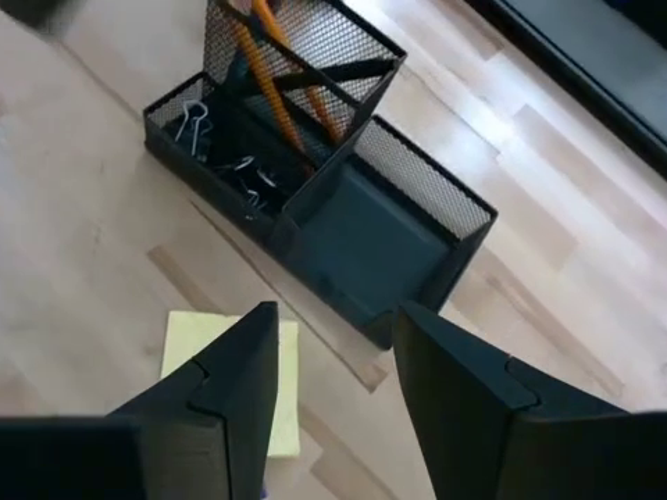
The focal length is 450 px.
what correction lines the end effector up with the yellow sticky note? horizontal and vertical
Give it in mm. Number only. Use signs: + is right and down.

[-71, 79]

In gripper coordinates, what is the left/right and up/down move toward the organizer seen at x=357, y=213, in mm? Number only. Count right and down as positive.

[29, 34]

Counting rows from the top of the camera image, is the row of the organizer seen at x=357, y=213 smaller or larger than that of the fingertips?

smaller

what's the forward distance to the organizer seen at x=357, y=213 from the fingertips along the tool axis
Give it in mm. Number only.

211

